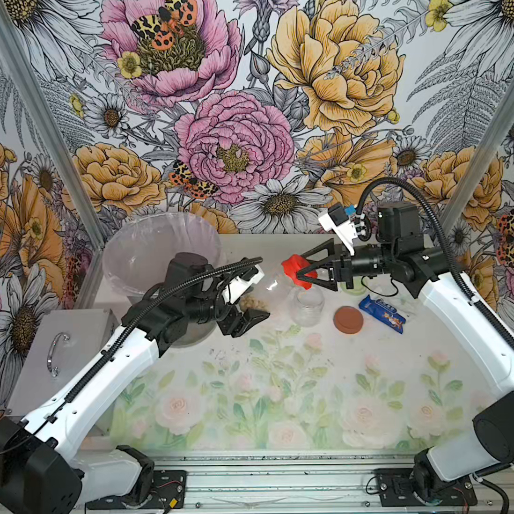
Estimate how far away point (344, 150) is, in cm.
102.7
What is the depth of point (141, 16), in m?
0.779
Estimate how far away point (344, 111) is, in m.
0.939
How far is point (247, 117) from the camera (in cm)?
95.1
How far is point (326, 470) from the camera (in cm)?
78.9
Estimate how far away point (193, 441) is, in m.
0.816
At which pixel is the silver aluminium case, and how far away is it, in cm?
(60, 338), 77.7 cm
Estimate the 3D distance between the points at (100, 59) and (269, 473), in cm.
102.8
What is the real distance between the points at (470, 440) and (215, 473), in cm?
52.1
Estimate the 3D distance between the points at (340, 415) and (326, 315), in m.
0.277
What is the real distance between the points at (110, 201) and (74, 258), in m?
0.213
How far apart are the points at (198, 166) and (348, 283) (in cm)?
63.8
